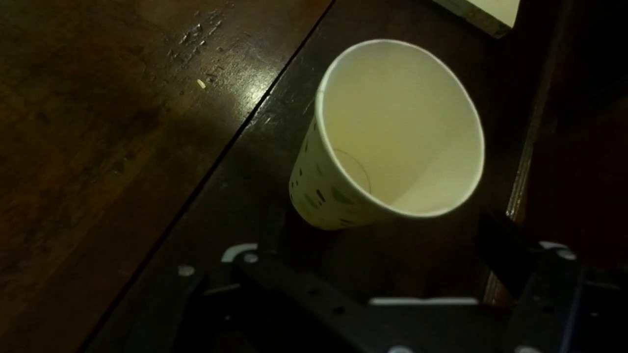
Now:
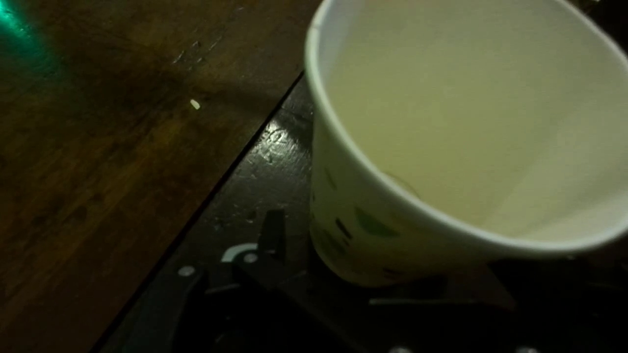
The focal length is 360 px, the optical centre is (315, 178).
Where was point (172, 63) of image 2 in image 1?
[179, 43]
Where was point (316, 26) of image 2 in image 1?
[324, 88]
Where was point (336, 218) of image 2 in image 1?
[317, 189]
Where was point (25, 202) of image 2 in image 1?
[72, 155]
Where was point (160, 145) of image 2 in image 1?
[176, 116]
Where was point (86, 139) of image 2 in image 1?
[113, 106]
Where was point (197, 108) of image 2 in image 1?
[203, 87]
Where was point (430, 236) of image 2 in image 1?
[372, 204]
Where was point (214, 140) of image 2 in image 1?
[218, 116]
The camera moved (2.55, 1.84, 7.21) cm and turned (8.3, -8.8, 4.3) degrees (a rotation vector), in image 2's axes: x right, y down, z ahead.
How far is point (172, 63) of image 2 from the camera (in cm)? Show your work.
Match in image 1: (179, 43)
Lens distortion: small
Corrected for the turn = (179, 43) rotated by (-8.3, 8.8, -4.3) degrees = (236, 112)
Parallax in x = 236 - 172 = 64 px
Pixels from centre = 236 - 315 = -79 px
Depth = (focal length * move right - pixels from centre * move ahead) / parallax = (360 * 2.55 - (-79) * 7.21) / 64 = (918 - (-569.59)) / 64 = 1487.59 / 64 = 23.2 cm
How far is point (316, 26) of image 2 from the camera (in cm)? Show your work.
Match in image 1: (324, 88)
Lens distortion: small
Corrected for the turn = (324, 88) rotated by (-8.3, 8.8, -4.3) degrees = (374, 139)
Parallax in y = 139 - 26 = 113 px
Pixels from centre = 139 - 178 = -39 px
Depth = (focal length * move down - pixels from centre * move ahead) / parallax = (360 * 1.84 - (-39) * 7.21) / 113 = (662.4 - (-281.19)) / 113 = 943.59 / 113 = 8.4 cm
